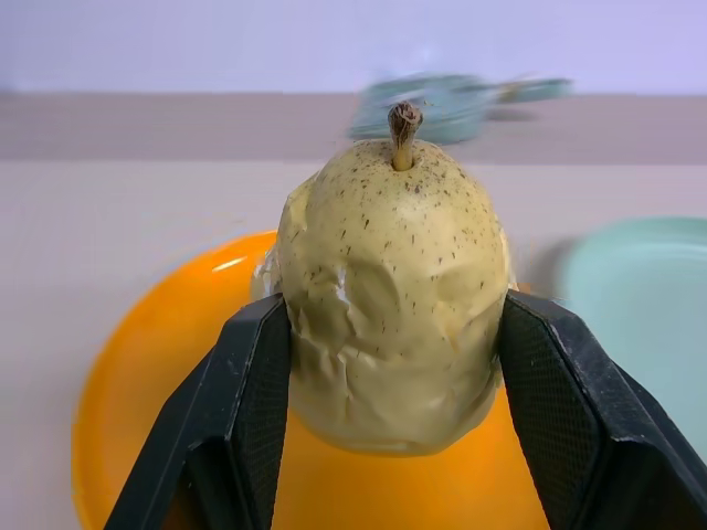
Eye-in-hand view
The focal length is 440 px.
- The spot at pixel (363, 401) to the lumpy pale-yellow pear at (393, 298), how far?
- It's about 0.9 inches.
